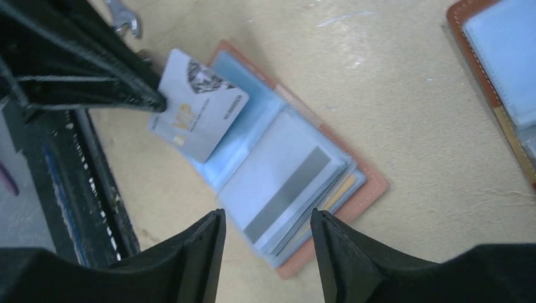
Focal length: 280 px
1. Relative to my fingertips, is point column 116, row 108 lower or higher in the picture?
higher
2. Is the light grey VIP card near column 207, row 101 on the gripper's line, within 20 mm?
no
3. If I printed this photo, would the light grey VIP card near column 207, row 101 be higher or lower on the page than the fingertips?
higher
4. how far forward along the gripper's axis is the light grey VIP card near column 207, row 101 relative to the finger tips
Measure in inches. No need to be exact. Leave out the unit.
3
